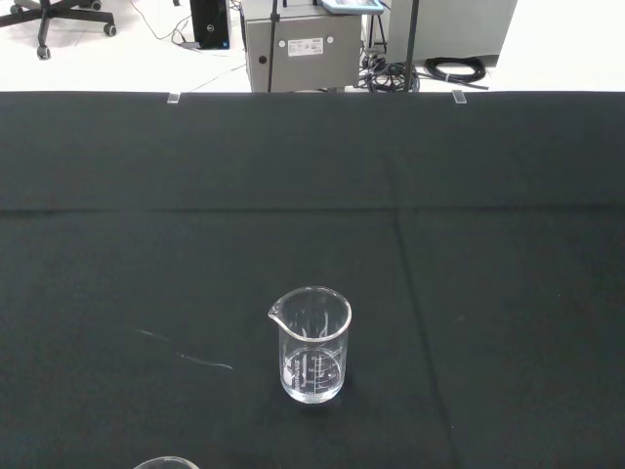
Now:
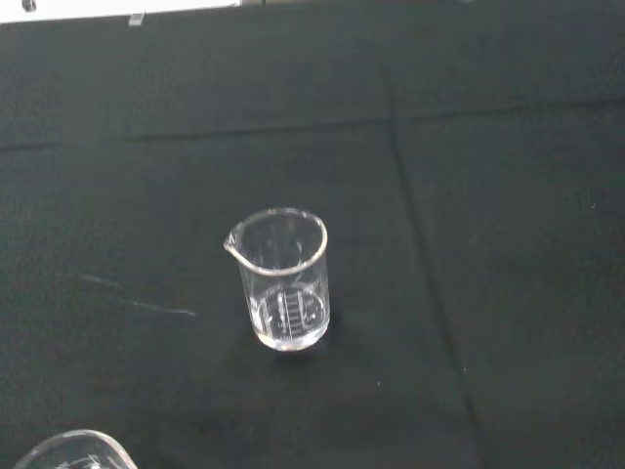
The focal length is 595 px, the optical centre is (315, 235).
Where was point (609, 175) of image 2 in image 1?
[573, 272]
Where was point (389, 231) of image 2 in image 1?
[392, 306]
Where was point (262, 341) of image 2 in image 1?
[289, 394]
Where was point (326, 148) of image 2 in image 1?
[340, 230]
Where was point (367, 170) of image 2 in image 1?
[374, 252]
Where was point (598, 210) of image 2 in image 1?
[562, 301]
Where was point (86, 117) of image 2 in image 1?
[133, 187]
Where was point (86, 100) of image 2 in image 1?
[133, 171]
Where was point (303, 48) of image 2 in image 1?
[319, 138]
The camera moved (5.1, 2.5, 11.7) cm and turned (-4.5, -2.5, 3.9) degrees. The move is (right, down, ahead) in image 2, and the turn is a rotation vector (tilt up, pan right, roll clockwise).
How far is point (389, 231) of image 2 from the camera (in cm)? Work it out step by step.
Same point in image 1: (392, 306)
Lens distortion: small
With the camera's turn undone = (392, 306) rotated by (4.5, 2.5, -3.9) degrees = (421, 253)
Parallax in x = 421 - 389 = 32 px
Pixels from centre = 421 - 315 = 106 px
Depth = (focal length × move right - pixels from centre × move ahead) / parallax = (595 × 5.1 - 106 × 11.7) / 32 = (3034.5 - 1240.2) / 32 = 1794.3 / 32 = 56.1 cm
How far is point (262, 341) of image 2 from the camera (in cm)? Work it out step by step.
Same point in image 1: (289, 394)
Lens distortion: small
With the camera's turn undone = (289, 394) rotated by (4.5, 2.5, -3.9) degrees = (324, 345)
Parallax in x = 324 - 262 = 62 px
Pixels from centre = 324 - 315 = 9 px
Depth = (focal length × move right - pixels from centre × move ahead) / parallax = (595 × 5.1 - 9 × 11.7) / 62 = (3034.5 - 105.3) / 62 = 2929.2 / 62 = 47.2 cm
